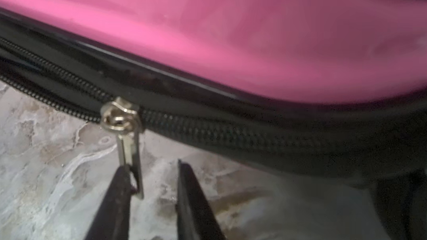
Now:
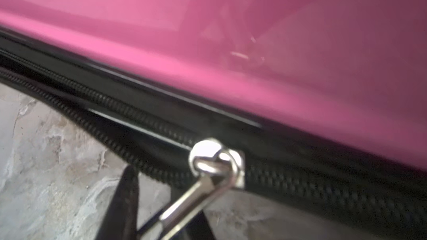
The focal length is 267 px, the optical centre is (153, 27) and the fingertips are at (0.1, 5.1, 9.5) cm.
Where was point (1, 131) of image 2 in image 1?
out of view
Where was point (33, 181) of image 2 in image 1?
[6, 167]
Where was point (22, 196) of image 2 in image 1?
out of view
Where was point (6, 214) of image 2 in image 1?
out of view
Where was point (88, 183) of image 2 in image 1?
[63, 161]
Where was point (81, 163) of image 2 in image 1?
[56, 143]
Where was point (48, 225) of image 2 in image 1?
[23, 206]
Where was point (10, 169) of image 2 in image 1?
out of view
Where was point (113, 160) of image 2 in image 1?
[87, 137]
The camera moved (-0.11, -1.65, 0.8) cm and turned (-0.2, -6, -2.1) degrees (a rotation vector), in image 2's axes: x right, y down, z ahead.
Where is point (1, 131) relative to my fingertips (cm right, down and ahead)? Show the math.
Match in image 1: out of view, so can't triangulate
Depth ≈ 23.9 cm
Right of the camera ≈ -13.6 cm
Down from the camera ≈ 8.7 cm
From the fingertips = (right, down, depth) - fingertips = (-13.6, 8.7, 23.9) - (0.1, 5.1, 9.5) = (-13.7, 3.6, 14.4) cm
Is that point where the fingertips would close? no
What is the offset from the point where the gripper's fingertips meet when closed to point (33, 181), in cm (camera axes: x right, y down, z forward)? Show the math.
Match in image 1: (6, 167)
Lens distortion: small
With the camera's turn undone = (6, 167) rotated by (0.2, 6, 2.1) degrees = (36, 154)
Parallax in y = 154 - 181 = -27 px
Pixels from centre = 154 - 27 = 127 px
Depth = (focal length · move down - pixels from centre · move ahead) / parallax = (267 · (-1.65) - 127 · 0.8) / (-27) = (-440.55 - 101.6) / (-27) = -542.15 / (-27) = 20.1 cm
Right of the camera ≈ -9.0 cm
Down from the camera ≈ 10.9 cm
From the fingertips = (right, down, depth) - fingertips = (-9.0, 10.9, 20.1) - (0.1, 5.1, 9.5) = (-9.1, 5.8, 10.6) cm
Is that point where the fingertips would close? no
